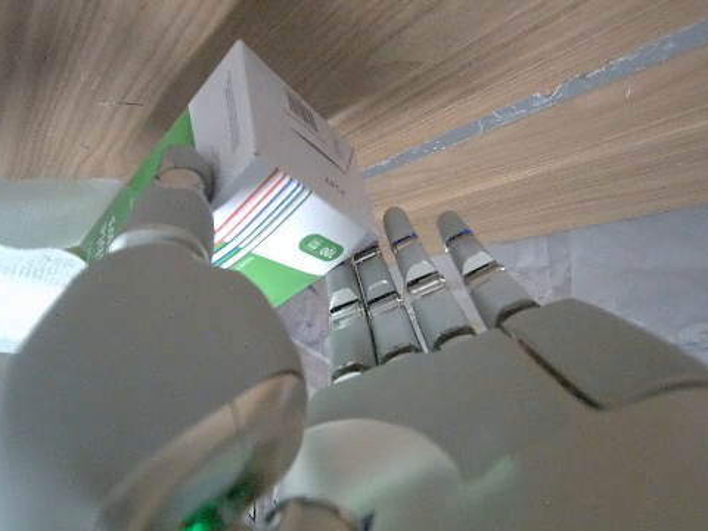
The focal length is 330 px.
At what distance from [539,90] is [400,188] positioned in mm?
160

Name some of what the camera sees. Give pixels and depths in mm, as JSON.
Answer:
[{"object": "package", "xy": [258, 162], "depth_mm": 101}]

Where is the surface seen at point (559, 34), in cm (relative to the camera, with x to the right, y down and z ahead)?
(12.3, -12.7, 20.0)

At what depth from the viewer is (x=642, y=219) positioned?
1.306 feet

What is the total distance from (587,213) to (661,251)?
0.284ft

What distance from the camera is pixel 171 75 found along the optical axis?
0.799ft

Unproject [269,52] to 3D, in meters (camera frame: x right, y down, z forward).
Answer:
(-0.056, -0.129, 0.221)

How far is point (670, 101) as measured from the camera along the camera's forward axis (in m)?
0.239

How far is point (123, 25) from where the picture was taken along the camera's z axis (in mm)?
210

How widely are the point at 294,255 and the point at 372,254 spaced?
0.035 m

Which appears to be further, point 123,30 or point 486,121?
point 486,121

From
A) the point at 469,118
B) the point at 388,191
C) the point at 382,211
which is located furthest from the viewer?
the point at 382,211

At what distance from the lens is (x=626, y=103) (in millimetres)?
244

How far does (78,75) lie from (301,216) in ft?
0.824

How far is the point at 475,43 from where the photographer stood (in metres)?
0.208

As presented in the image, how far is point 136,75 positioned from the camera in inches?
9.66

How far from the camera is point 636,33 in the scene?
0.644 ft

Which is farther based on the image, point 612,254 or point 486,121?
point 612,254
